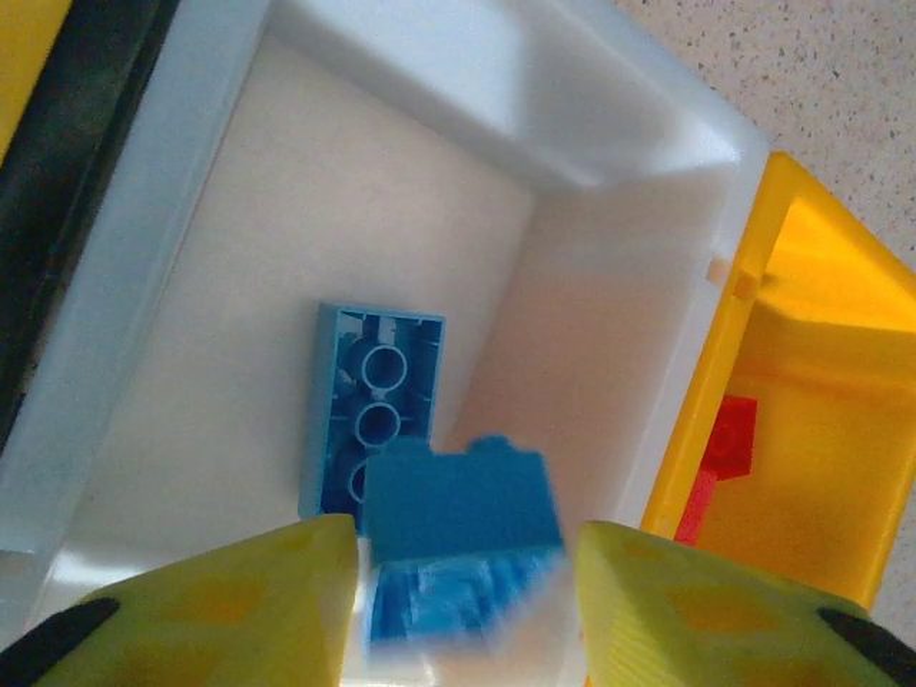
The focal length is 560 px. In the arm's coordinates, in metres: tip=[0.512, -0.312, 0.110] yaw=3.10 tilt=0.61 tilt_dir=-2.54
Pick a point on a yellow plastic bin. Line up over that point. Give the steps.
Yellow plastic bin: at (802, 328)
Spot straight below the gripper: (465, 547)
Gap right in the picture ≈ 0.179 m
Gap up in the picture ≈ 0.024 m
Picture right, in the arm's axes = (cos(yaw), sin(yaw)) = (cos(3.10), sin(3.10)) = (-0.999, 0.042)
Picture up, in the arm's axes = (-sin(yaw), cos(yaw)) = (-0.042, -0.999)
Move = gap right × picture right + gap up × picture up = 0.179 × (-0.999, 0.042) + 0.024 × (-0.042, -0.999) = (-0.180, -0.016) m
New position = tip + move = (0.512, -0.312) + (-0.180, -0.016) = (0.332, -0.328) m
Distance to move = √((-0.180)² + (-0.016)²) = 0.181 m
Lined up already (within 0.02 m)? 0.181 ≥ 0.02, so no
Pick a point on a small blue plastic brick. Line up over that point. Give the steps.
Small blue plastic brick: at (458, 497)
Spot straight below the gripper: (465, 547)
Gap right in the picture ≈ 0.001 m
Gap up in the picture ≈ 0.007 m
Picture right, in the arm's axes = (cos(yaw), sin(yaw)) = (cos(3.10), sin(3.10)) = (-0.999, 0.042)
Picture up, in the arm's axes = (-sin(yaw), cos(yaw)) = (-0.042, -0.999)
Move = gap right × picture right + gap up × picture up = 0.001 × (-0.999, 0.042) + 0.007 × (-0.042, -0.999) = (-0.001, -0.007) m
New position = tip + move = (0.512, -0.312) + (-0.001, -0.007) = (0.511, -0.319) m
Distance to move = √((-0.001)² + (-0.007)²) = 0.007 m
Lined up already (within 0.02 m)? 0.007 < 0.02, so yes
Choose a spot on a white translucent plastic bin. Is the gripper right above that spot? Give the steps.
White translucent plastic bin: at (431, 86)
Spot straight below the gripper: (465, 547)
Gap right in the picture ≈ 0.028 m, after correcting for the viewing angle (in raw pixels, the point is left of the landing spot)
Gap up in the picture ≈ 0.098 m
Picture right, in the arm's axes = (cos(yaw), sin(yaw)) = (cos(3.10), sin(3.10)) = (-0.999, 0.042)
Picture up, in the arm's axes = (-sin(yaw), cos(yaw)) = (-0.042, -0.999)
Move = gap right × picture right + gap up × picture up = 0.028 × (-0.999, 0.042) + 0.098 × (-0.042, -0.999) = (-0.032, -0.097) m
New position = tip + move = (0.512, -0.312) + (-0.032, -0.097) = (0.480, -0.409) m
Distance to move = √((-0.032)² + (-0.097)²) = 0.102 m
Lined up (within 0.02 m)? 0.102 ≥ 0.02, so no
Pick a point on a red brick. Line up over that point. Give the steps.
Red brick: at (730, 444)
Spot straight below the gripper: (465, 547)
Gap right in the picture ≈ 0.156 m
Gap up in the picture ≈ -0.022 m, after correcting for the viewing angle (in raw pixels, the point is above the landing spot)
Picture right, in the arm's axes = (cos(yaw), sin(yaw)) = (cos(3.10), sin(3.10)) = (-0.999, 0.042)
Picture up, in the arm's axes = (-sin(yaw), cos(yaw)) = (-0.042, -0.999)
Move = gap right × picture right + gap up × picture up = 0.156 × (-0.999, 0.042) + (-0.022) × (-0.042, -0.999) = (-0.155, 0.029) m
New position = tip + move = (0.512, -0.312) + (-0.155, 0.029) = (0.357, -0.283) m
Distance to move = √((-0.155)² + 0.029²) = 0.158 m
Lined up already (within 0.02 m)? 0.158 ≥ 0.02, so no
